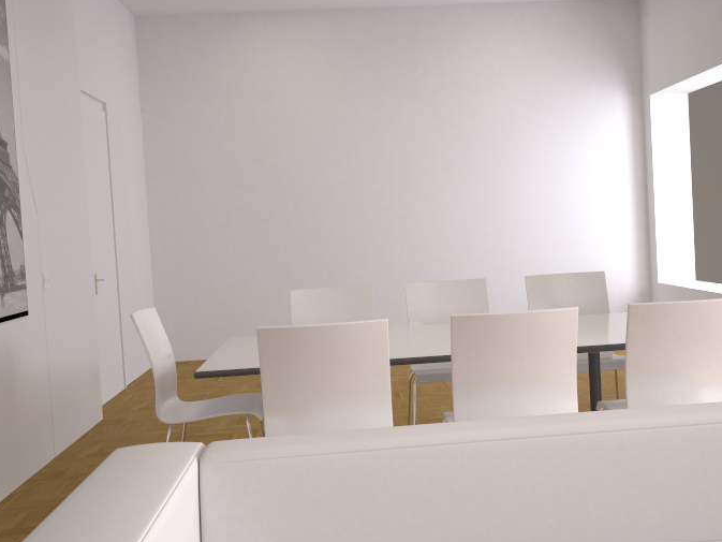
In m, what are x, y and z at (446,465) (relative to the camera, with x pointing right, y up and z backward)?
(0.16, -0.37, -1.80)

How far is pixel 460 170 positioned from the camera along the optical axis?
983 centimetres

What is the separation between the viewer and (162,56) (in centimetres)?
972

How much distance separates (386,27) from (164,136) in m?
2.52

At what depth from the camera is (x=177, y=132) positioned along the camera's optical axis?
9758mm

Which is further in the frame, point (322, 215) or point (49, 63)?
point (322, 215)

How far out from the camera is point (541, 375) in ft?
11.5

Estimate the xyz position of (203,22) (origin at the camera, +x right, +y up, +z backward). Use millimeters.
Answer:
(-1588, 2516, -9710)

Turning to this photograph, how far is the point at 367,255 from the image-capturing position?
9.86 meters

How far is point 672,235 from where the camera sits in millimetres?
9683

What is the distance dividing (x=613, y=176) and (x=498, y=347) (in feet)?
22.6

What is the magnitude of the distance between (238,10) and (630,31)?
4047mm

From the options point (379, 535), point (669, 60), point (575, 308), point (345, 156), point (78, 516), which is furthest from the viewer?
point (345, 156)

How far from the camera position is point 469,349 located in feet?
11.4

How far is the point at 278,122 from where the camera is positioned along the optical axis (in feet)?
32.1

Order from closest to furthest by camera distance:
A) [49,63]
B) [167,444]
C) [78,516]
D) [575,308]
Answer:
[78,516], [167,444], [575,308], [49,63]

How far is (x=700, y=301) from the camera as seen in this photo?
3419 millimetres

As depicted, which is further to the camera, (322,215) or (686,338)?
(322,215)

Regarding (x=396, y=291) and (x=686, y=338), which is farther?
(x=396, y=291)

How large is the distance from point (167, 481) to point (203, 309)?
27.3ft

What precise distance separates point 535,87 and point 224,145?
3.27 metres

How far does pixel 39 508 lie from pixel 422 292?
7.55 ft

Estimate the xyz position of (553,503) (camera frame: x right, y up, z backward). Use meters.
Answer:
(0.36, -0.44, -1.78)
